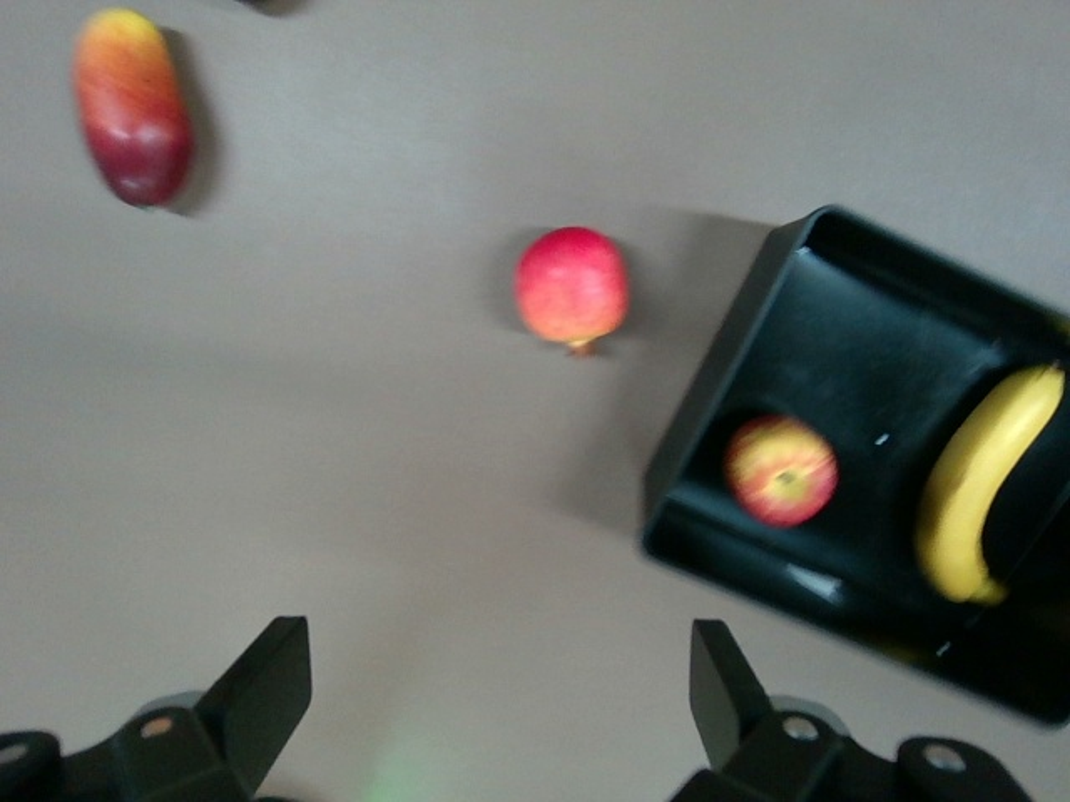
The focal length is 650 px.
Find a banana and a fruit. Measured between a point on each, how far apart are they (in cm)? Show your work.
Banana: pixel (982, 451), depth ≈ 45.3 cm
Fruit: pixel (131, 109), depth ≈ 41.5 cm
Gap in the image plane ≈ 61.8 cm
Depth gap = 45.3 - 41.5 = 3.8 cm
Straight-line distance = sqrt(gap in the image plane^2 + depth gap^2) = sqrt(61.8^2 + 3.8^2) = 61.9 cm
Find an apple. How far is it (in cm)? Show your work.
Position in the image: (781, 472)
Opposite edges: (739, 429), (820, 509)
Size in the image = sqrt((820 - 739)^2 + (509 - 429)^2) = 114 px
Physical size ≈ 7.6 cm
Distance = focal length * physical size / size in the image = 650 * 7.6 / 114 = 43.3 cm
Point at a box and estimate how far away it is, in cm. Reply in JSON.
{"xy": [856, 333], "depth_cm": 47.2}
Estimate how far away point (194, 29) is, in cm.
44.7
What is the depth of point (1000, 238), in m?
0.45
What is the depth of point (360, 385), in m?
0.51
